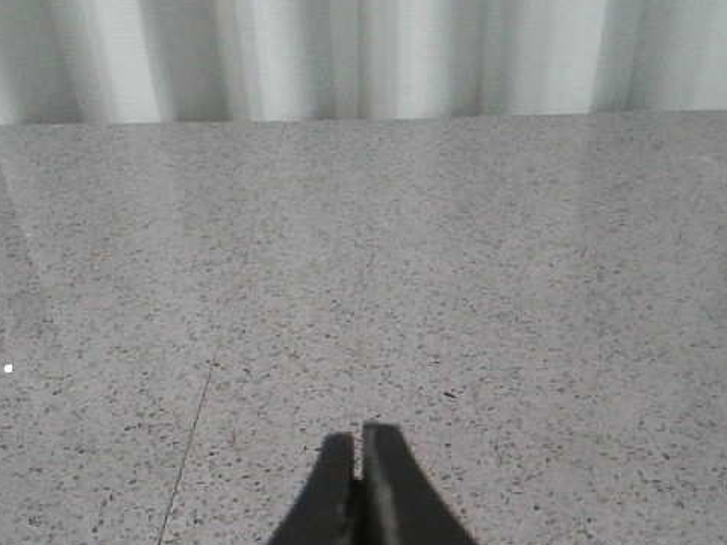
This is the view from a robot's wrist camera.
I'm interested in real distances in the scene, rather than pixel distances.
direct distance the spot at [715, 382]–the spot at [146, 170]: 43.6 cm.
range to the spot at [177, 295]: 45.0 cm.
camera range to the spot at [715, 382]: 37.5 cm.
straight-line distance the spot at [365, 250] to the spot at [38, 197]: 26.3 cm.
